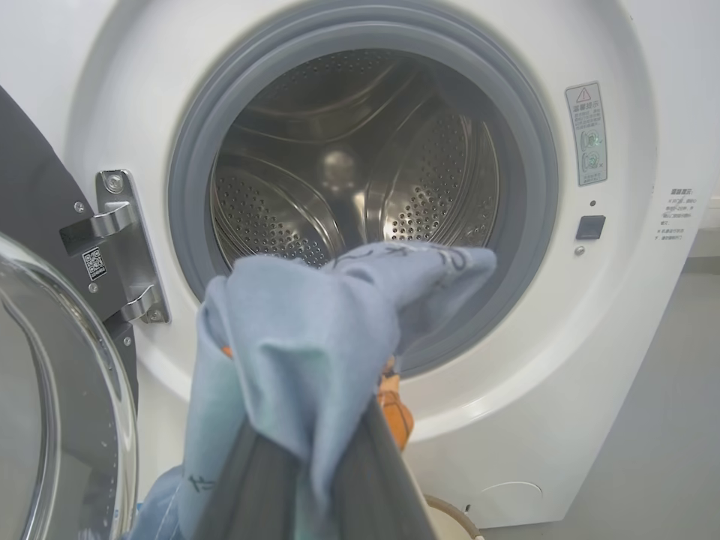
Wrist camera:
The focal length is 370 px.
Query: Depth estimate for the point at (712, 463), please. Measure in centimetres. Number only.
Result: 66
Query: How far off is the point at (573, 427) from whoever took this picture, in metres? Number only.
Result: 0.45
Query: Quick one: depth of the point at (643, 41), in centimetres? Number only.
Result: 27
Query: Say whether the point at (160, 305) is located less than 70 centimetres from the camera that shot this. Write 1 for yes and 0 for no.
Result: 1
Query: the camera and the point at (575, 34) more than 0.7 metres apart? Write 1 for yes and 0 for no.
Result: 0
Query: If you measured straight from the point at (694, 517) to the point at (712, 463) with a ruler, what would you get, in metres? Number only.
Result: 0.14
